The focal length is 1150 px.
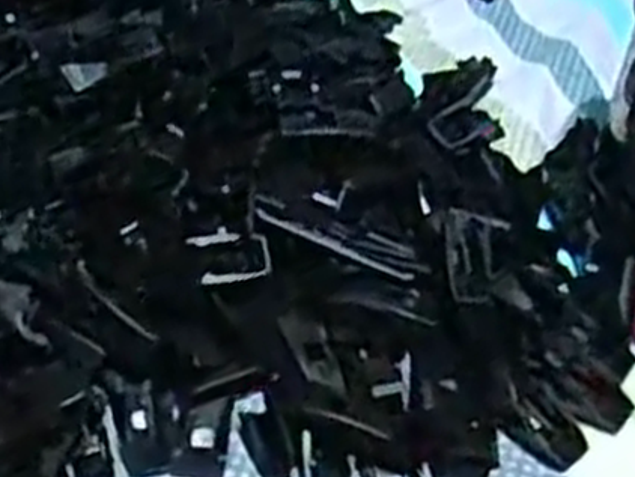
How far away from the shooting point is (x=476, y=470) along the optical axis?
0.399m

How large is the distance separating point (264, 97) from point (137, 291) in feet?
0.334

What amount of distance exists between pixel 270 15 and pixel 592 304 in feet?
0.602

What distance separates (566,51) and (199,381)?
0.937 feet

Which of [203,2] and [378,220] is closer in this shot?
[378,220]

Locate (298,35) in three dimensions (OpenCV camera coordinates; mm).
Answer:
(-8, -87, 498)

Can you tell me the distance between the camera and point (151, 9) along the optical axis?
0.480 metres

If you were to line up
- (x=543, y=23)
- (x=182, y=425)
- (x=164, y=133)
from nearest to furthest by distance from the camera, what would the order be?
1. (x=182, y=425)
2. (x=164, y=133)
3. (x=543, y=23)

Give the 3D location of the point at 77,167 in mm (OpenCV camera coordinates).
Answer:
(-90, -26, 433)

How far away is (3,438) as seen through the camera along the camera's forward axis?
372mm

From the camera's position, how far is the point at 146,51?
18.46 inches

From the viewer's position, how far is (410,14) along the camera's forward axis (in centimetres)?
62.2

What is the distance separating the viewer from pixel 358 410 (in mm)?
401

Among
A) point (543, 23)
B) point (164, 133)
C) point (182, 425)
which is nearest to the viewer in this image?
point (182, 425)

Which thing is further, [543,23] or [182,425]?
[543,23]

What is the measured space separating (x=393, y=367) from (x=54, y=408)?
0.393ft

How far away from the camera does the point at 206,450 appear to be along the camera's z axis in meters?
0.402

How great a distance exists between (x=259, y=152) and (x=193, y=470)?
12.6 cm

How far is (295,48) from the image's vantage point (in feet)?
1.602

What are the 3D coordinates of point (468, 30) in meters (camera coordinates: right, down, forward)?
(0.080, -0.109, 0.610)

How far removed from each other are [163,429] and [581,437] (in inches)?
5.87

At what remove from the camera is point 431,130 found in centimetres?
49.3

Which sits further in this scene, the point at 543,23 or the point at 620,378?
the point at 543,23
